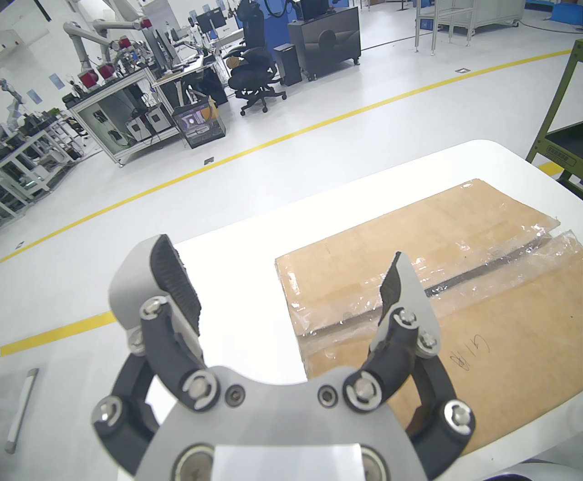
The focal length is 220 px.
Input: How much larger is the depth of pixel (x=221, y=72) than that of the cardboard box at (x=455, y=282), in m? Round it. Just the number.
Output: 3.6
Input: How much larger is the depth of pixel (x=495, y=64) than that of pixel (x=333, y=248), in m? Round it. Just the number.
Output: 1.8
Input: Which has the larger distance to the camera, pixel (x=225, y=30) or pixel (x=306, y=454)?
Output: pixel (x=225, y=30)
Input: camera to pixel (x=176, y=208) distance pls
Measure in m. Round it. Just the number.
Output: 1.9
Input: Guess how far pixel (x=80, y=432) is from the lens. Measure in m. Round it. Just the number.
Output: 0.9
